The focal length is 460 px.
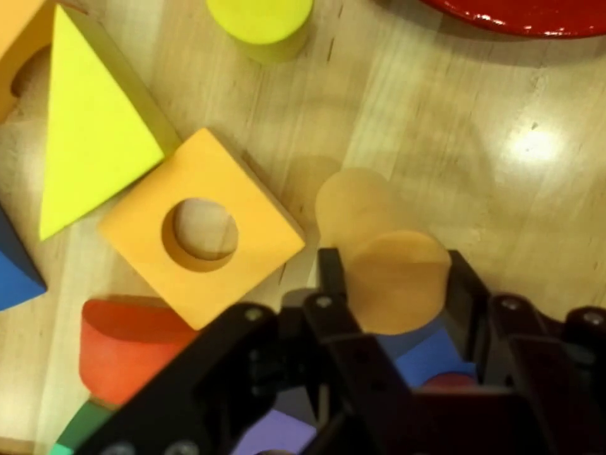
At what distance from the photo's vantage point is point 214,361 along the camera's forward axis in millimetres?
98

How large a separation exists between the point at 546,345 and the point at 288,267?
0.559 feet

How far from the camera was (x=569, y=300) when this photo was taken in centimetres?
26.3

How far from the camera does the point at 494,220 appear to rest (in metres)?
0.251

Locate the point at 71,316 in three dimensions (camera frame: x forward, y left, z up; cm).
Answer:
(26.6, 13.3, -5.1)

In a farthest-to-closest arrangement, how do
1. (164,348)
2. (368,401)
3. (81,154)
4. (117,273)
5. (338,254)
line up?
(117,273) → (164,348) → (81,154) → (338,254) → (368,401)

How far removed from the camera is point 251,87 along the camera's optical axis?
23.4 centimetres

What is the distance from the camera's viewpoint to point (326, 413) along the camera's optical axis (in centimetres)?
10.3

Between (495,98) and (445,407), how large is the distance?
0.628 ft

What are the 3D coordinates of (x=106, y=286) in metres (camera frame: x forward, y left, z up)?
(0.261, 0.110, -0.033)

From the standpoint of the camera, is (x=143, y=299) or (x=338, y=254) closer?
(x=338, y=254)

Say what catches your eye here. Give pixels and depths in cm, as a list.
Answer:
- red half-round block [123,354]: 22.7 cm
- yellow triangle [92,142]: 20.3 cm
- tan cylinder [398,294]: 15.3 cm

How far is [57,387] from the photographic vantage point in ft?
0.908

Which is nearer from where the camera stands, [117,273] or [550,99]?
[550,99]

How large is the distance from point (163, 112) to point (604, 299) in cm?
26.4

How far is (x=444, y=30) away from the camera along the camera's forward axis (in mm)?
228

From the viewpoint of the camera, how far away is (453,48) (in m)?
0.230
